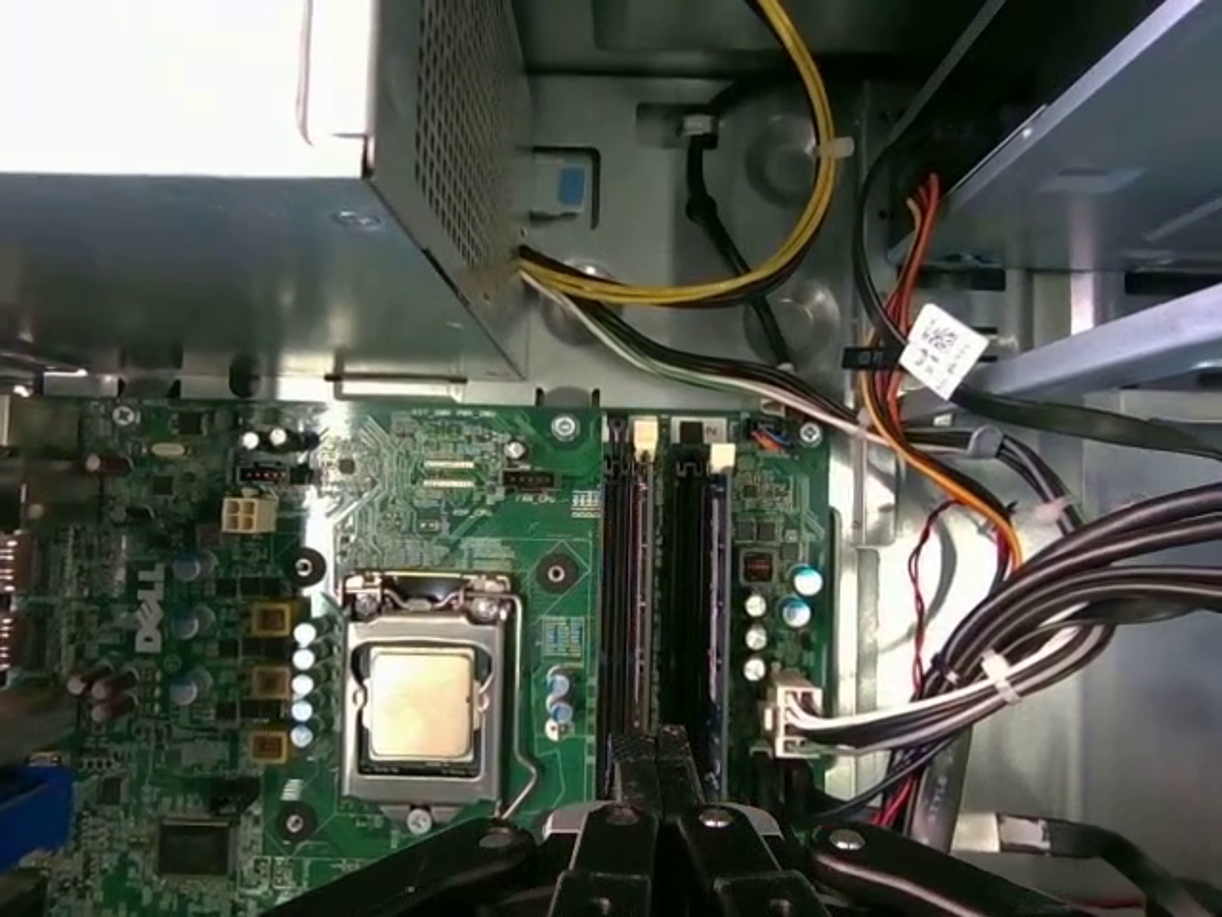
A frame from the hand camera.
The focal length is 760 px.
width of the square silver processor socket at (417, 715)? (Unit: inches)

1.2 inches

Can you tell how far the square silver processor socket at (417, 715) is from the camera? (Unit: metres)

0.214 metres

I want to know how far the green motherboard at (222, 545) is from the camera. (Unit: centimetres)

22.2 centimetres

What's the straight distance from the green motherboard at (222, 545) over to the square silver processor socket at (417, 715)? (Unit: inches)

3.0 inches

